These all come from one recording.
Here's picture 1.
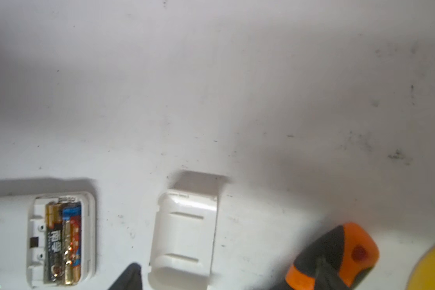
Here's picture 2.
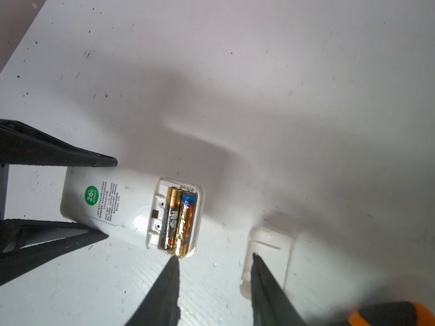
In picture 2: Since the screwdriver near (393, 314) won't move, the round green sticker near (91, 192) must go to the right in the image to meet it.
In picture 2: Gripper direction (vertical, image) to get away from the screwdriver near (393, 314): up.
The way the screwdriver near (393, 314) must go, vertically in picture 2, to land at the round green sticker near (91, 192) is up.
